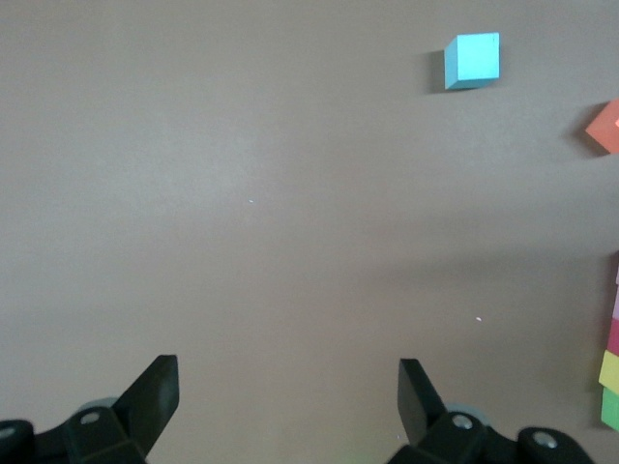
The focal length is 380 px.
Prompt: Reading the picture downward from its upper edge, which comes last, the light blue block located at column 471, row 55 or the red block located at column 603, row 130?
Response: the red block

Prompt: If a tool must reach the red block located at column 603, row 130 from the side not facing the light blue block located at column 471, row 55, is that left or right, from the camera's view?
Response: right

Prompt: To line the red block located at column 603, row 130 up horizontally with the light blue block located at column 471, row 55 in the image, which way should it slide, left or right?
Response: left

